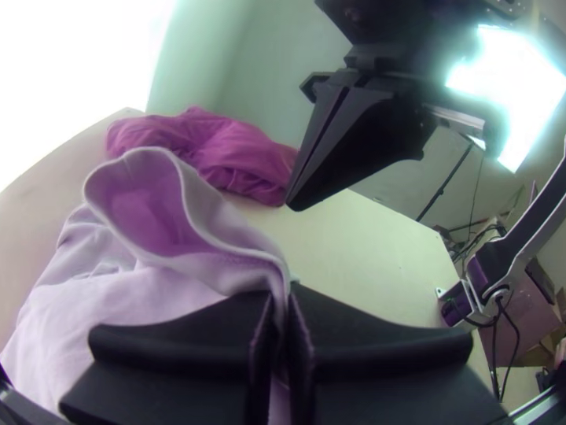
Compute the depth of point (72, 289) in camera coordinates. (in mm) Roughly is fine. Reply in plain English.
Its depth is about 152 millimeters.
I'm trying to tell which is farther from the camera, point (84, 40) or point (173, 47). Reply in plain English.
That would be point (173, 47).
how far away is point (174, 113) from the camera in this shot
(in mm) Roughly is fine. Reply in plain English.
Somewhere near 1017 millimeters.
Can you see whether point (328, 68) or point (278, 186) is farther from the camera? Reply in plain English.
It's point (328, 68).
